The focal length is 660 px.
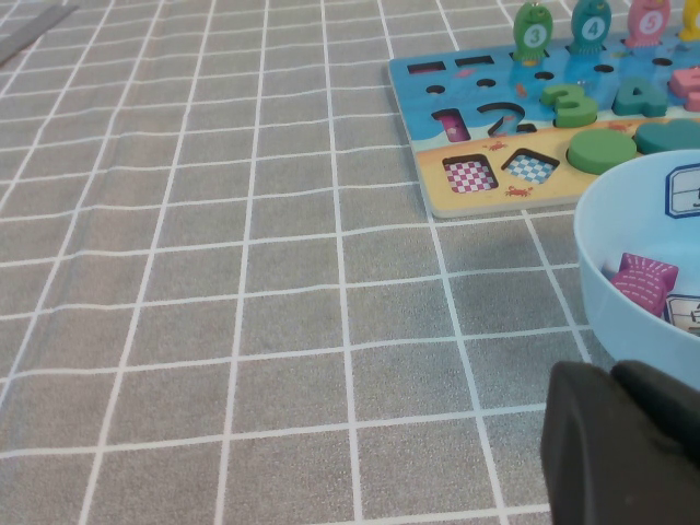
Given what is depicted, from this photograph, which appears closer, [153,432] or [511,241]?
[153,432]

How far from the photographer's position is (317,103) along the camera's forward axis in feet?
1.625

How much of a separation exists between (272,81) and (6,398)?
0.321m

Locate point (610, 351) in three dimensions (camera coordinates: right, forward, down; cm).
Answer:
(10.4, 27.1, 3.3)

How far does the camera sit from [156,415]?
289 mm

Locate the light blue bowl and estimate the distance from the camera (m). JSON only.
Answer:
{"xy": [618, 296], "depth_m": 0.242}

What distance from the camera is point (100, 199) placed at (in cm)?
42.3

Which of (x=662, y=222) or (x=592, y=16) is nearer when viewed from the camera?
(x=662, y=222)

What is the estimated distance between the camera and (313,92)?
51.0cm

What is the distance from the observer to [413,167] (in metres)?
0.418

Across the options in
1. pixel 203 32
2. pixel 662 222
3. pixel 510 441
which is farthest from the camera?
pixel 203 32

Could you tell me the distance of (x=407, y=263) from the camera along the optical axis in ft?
1.145

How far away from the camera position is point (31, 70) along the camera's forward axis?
0.594 m

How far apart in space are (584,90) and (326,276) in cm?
23.7

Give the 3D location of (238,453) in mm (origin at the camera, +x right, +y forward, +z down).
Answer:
(-46, 269, 74)

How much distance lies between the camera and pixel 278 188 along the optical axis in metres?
0.415

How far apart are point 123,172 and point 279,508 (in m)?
0.279

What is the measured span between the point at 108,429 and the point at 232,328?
0.072 meters
